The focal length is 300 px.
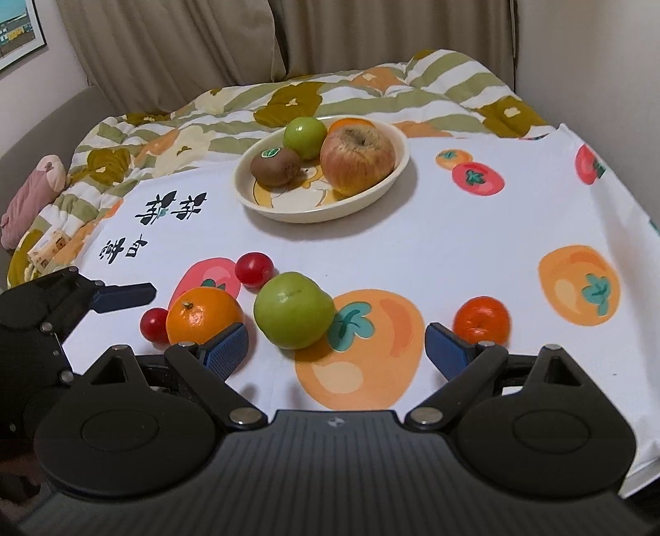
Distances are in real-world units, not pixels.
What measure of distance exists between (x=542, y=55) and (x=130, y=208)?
1.376 m

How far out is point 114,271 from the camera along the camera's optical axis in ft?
1.035

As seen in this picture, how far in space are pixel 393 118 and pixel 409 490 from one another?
838 mm

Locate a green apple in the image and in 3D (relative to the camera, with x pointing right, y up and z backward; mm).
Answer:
(292, 309), at (-26, -35, -189)

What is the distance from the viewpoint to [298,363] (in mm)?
207

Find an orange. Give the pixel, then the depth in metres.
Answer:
(201,315), 0.193 metres

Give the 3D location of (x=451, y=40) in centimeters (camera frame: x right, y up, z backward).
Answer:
(52.7, 95.5, -105.9)

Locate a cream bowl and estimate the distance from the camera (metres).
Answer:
[313,214], 0.266 metres

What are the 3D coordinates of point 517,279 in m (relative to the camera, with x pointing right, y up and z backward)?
(0.149, -0.021, -0.217)

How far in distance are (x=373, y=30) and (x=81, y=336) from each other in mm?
1410

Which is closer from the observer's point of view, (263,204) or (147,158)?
(263,204)

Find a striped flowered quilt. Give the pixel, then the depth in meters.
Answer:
[330, 90], 0.867 meters

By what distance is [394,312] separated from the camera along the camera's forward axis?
0.222 meters

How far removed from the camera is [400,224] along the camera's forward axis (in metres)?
0.279

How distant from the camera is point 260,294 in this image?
0.661 feet

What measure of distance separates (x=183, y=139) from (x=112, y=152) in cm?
38.1

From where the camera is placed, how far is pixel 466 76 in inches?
33.07

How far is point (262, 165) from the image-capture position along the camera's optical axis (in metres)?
0.322

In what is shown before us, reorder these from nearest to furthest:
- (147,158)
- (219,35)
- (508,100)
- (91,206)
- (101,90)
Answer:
(508,100), (91,206), (147,158), (219,35), (101,90)

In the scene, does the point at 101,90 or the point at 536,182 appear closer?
the point at 536,182

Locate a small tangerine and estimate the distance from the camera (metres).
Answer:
(480, 319), 0.172 metres

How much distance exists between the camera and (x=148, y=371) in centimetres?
7.4
